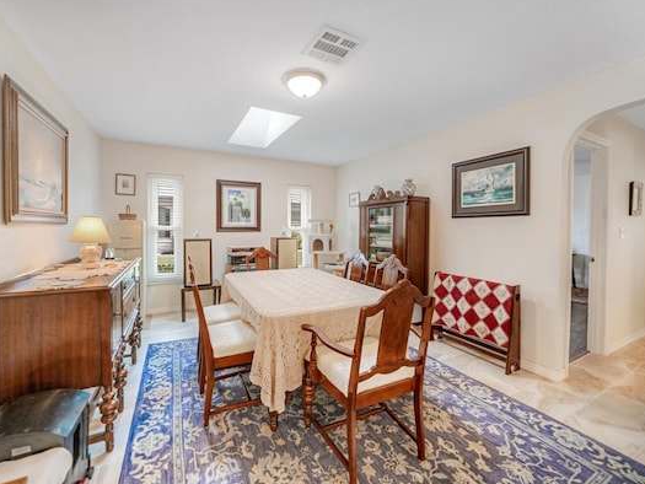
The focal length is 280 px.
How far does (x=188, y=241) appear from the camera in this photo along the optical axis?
4083 mm

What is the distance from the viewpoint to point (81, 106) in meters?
2.69

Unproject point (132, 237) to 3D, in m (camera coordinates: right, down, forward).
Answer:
(-2.41, -0.06, 3.44)

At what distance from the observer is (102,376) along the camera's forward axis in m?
1.49

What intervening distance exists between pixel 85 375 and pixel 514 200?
3547 millimetres

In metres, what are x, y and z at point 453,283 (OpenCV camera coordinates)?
(1.41, 0.44, 3.14)

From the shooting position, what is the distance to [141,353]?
288 cm

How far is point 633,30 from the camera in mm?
1793

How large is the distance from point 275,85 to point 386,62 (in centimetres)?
91

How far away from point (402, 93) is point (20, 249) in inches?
123

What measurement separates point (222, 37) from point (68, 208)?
211 cm

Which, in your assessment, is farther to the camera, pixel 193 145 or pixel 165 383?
pixel 193 145

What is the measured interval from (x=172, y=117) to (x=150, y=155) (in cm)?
137

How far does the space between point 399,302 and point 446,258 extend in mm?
2361

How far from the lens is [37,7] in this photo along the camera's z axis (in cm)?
145

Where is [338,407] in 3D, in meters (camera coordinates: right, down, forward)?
(0.11, 1.20, 2.10)

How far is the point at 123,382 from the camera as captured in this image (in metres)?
1.90

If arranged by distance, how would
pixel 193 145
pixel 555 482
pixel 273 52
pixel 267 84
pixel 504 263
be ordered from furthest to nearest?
pixel 193 145 > pixel 504 263 > pixel 267 84 > pixel 273 52 > pixel 555 482

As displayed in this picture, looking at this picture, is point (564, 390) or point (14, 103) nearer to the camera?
point (14, 103)

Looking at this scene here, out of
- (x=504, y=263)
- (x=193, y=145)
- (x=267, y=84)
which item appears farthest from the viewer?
(x=193, y=145)

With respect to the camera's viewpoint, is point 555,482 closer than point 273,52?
Yes

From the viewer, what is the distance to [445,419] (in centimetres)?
201

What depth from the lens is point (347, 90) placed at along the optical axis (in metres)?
2.46
